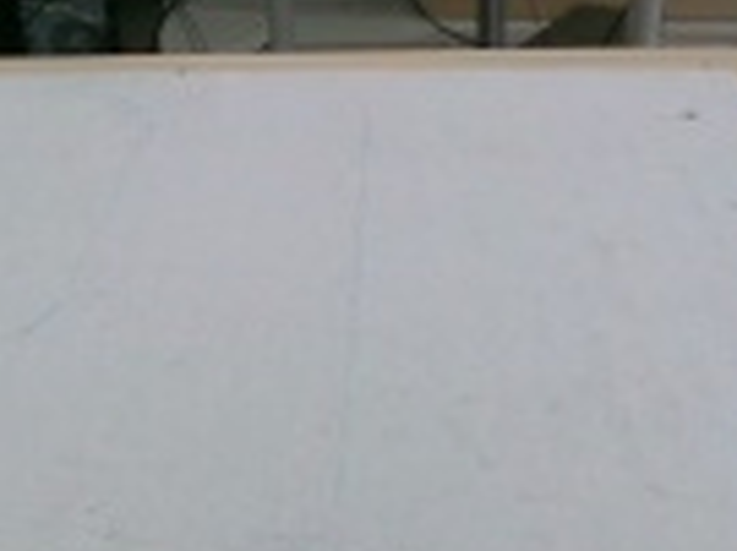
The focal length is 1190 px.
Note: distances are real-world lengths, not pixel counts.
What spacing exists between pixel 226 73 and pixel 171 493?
23.8 centimetres

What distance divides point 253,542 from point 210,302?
8.6 cm

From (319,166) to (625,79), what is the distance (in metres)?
0.121

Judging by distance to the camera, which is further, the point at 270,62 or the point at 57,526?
the point at 270,62

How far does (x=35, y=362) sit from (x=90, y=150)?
123 millimetres

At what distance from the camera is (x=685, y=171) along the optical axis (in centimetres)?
34.6

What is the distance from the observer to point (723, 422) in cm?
24.1

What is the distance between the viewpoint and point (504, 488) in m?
0.224

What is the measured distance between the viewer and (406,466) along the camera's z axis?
0.751ft

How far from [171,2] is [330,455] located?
266.1cm

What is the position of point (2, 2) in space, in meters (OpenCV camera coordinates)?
(-0.530, -0.394, 1.653)

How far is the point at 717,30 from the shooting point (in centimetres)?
257.7

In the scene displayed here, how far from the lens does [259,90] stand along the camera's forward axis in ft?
1.355

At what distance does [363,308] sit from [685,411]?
7.6cm

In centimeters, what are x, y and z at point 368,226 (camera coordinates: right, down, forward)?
(-0.1, -1.3, 31.8)

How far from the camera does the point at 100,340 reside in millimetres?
268

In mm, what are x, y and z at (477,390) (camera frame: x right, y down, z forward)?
(22, 24, 252)

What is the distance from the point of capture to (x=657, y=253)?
0.992 feet

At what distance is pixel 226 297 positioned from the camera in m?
0.286
